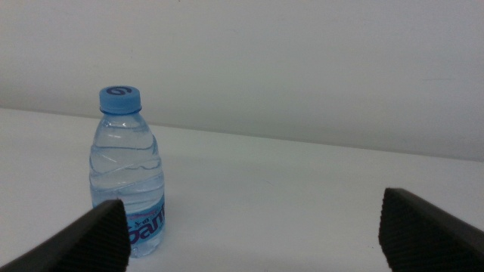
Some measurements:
**If someone slid the bottle over to the blue cap at x=119, y=99, would it travel up or down in the frame?**
Up.

**Horizontally in the frame, is the bottle to the right or left of the hand?**
Left.

**To line up with the gripper, should the blue cap at x=119, y=99 travel right or left across the picture?**
Right.

